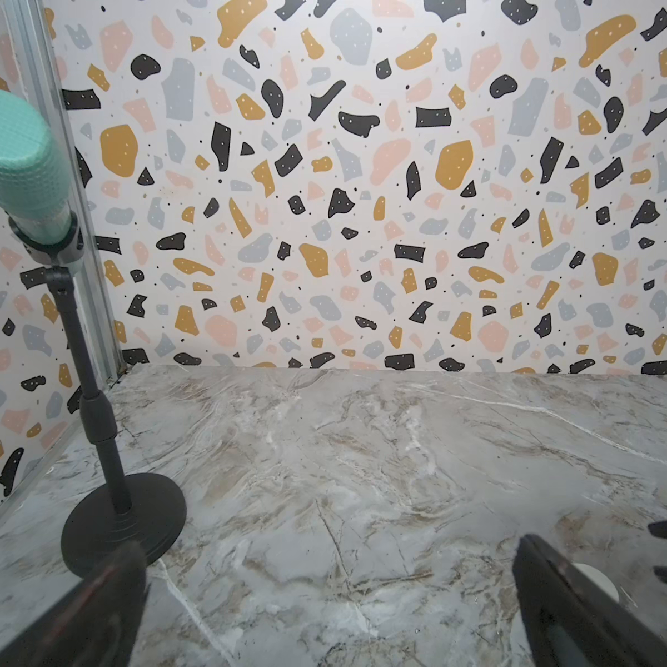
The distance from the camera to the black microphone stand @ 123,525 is 369 mm.
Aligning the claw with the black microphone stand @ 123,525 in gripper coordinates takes 199 mm to the left and 221 mm down.
